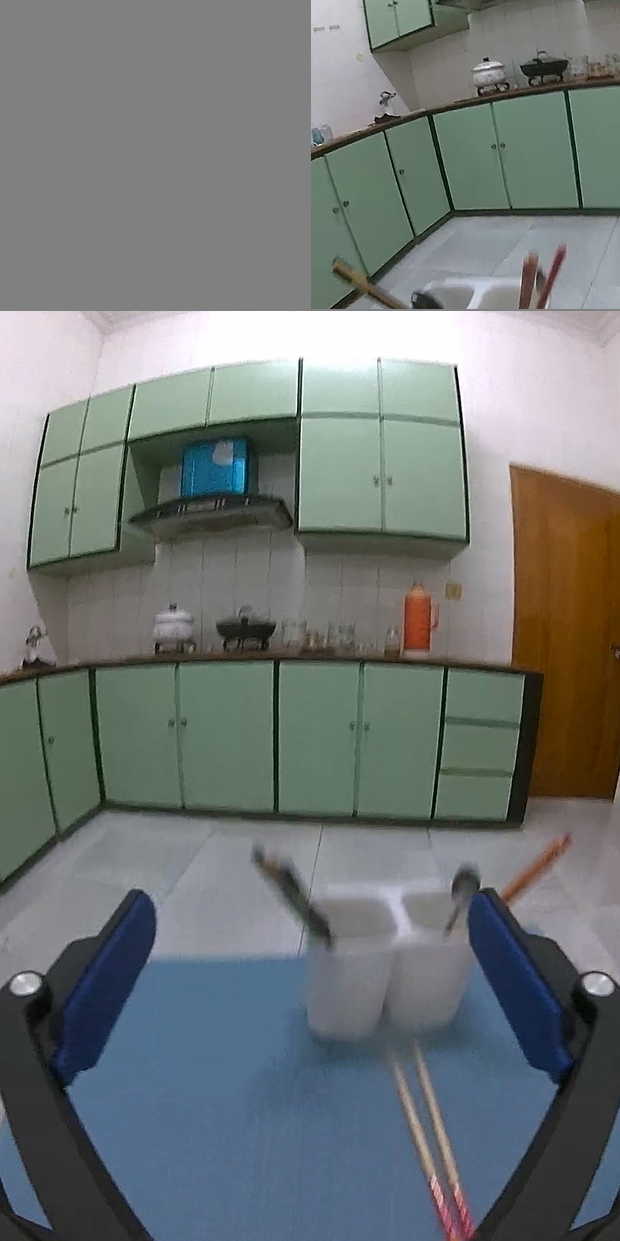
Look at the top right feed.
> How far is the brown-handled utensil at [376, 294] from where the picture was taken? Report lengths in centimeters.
About 31.2 centimeters.
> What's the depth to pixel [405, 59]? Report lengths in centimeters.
About 293.9 centimeters.
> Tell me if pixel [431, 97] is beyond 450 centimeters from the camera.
No.
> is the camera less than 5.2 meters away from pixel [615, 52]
Yes.
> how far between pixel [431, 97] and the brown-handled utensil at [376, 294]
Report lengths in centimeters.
About 273.1 centimeters.
